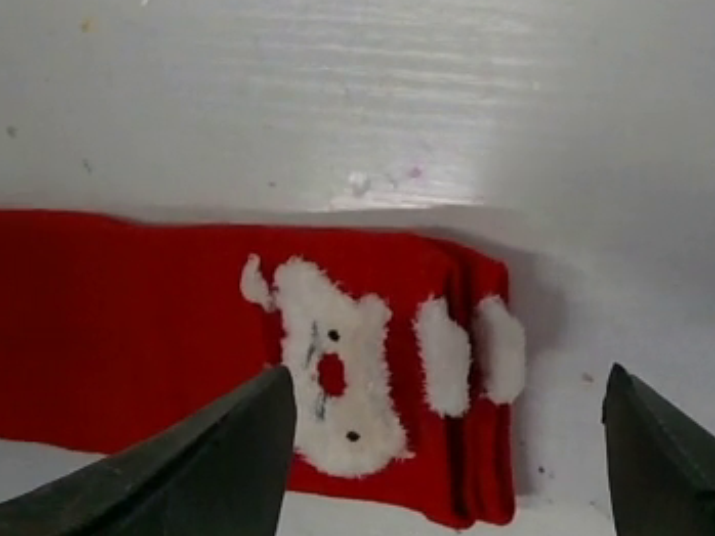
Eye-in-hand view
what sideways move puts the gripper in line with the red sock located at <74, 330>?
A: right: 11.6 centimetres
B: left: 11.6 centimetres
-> B
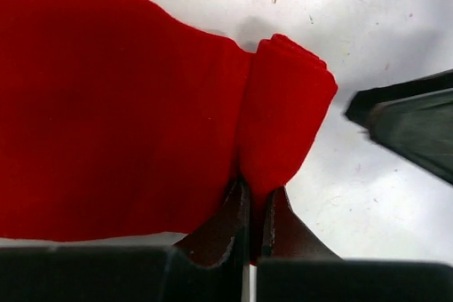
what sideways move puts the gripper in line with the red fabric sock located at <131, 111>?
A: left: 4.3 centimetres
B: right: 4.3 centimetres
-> A
